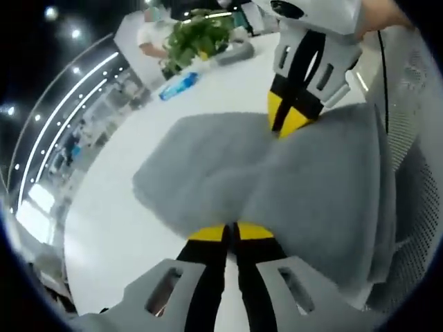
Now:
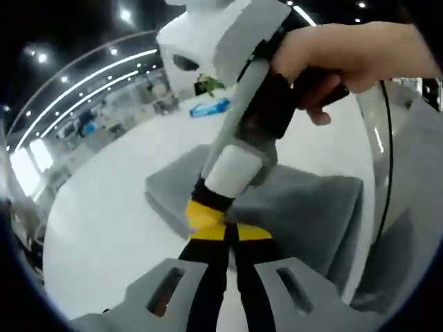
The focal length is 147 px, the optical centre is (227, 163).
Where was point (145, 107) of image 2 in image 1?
[122, 110]
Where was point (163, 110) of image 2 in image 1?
[138, 105]
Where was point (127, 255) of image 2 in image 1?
[131, 261]
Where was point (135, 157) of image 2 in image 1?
[120, 159]
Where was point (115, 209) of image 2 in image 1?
[112, 217]
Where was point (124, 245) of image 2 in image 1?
[126, 252]
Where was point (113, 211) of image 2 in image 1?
[111, 221]
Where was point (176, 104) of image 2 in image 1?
[149, 94]
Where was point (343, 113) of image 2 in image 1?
hidden
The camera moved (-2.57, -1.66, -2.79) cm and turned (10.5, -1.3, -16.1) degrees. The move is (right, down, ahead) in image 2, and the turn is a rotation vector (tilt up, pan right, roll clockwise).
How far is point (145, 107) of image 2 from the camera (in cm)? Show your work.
Same point in image 1: (122, 110)
Lens distortion: too large to triangulate
Depth by eye ≈ 219.2 cm
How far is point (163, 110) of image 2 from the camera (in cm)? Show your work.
Same point in image 1: (138, 105)
Lens distortion: too large to triangulate
Depth by eye ≈ 85.6 cm
